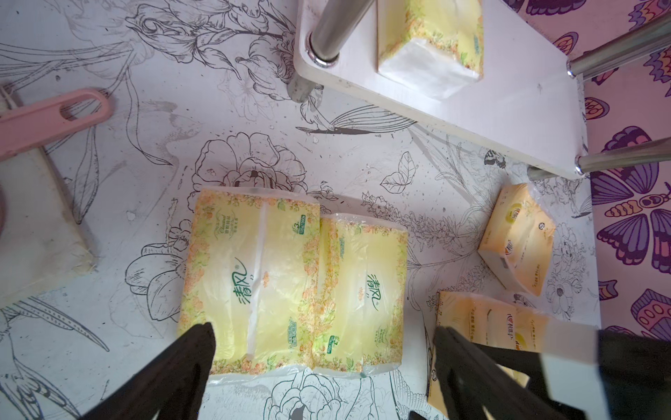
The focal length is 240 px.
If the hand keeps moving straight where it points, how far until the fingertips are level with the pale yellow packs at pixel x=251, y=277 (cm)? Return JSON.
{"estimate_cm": 7.0}
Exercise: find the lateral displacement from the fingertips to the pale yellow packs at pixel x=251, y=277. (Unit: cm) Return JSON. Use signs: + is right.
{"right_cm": -5.4}
